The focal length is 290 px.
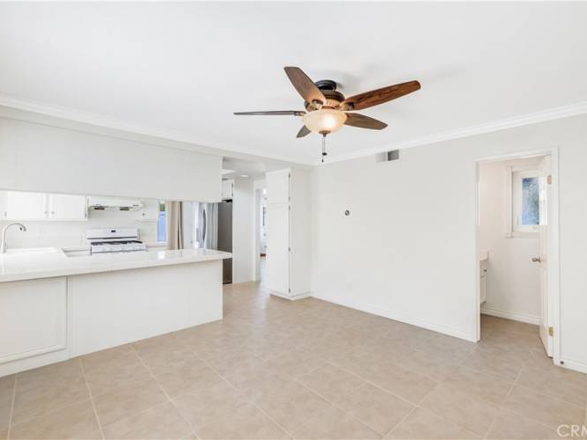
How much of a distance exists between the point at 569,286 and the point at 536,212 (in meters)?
1.62

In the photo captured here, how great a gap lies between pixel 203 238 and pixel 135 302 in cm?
283

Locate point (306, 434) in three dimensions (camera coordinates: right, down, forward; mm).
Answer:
(92, 1434, 1923)

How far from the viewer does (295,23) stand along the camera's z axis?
1.66 meters

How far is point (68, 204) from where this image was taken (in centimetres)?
485

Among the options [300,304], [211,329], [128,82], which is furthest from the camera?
[300,304]

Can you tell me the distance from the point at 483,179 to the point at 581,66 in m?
2.62

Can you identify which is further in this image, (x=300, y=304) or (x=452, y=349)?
(x=300, y=304)

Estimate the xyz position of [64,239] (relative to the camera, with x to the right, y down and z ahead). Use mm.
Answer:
(-3828, 333, 4973)

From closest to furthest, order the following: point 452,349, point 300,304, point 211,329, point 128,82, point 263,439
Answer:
point 263,439 < point 128,82 < point 452,349 < point 211,329 < point 300,304

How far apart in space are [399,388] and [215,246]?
15.9 ft

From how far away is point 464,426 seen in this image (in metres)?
1.96

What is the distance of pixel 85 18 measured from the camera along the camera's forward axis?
65.7 inches

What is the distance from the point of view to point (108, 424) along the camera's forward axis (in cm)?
204

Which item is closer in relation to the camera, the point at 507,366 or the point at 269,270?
the point at 507,366

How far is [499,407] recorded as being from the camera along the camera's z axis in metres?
2.16

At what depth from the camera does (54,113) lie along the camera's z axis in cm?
295

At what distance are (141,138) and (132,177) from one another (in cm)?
48

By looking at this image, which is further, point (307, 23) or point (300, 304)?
point (300, 304)

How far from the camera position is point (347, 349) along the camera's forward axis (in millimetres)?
3179

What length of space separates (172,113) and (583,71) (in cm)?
356

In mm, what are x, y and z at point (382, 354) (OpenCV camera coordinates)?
(962, 1445, 3064)

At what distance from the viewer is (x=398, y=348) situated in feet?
10.5
